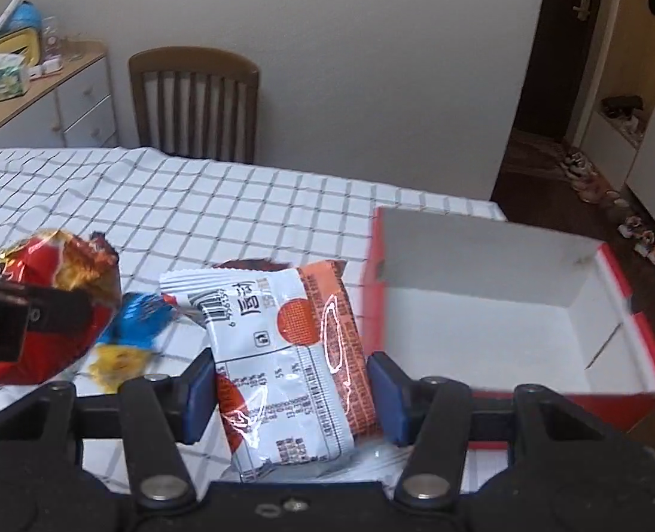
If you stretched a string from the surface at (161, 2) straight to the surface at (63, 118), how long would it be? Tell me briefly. From the surface at (161, 2) to the surface at (63, 118) it is 44.0 centimetres.
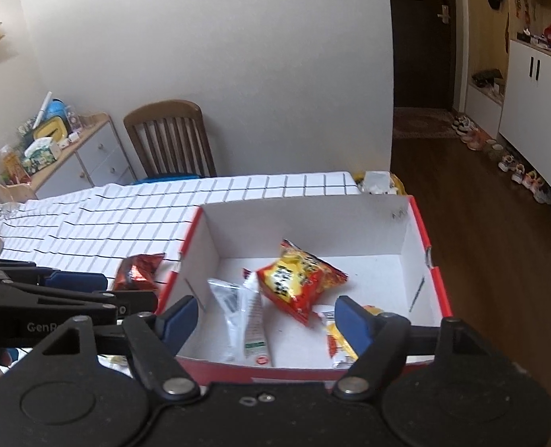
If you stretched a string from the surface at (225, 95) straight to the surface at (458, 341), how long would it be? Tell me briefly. From the surface at (225, 95) to the surface at (458, 341) it is 123.4 centimetres.
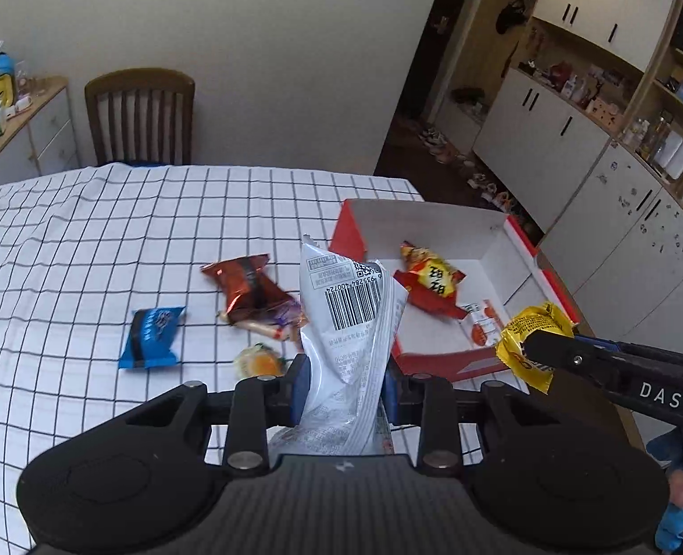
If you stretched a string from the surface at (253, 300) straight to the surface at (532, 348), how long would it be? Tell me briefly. From the surface at (253, 300) to the surface at (532, 348) it is 27.0 centimetres.
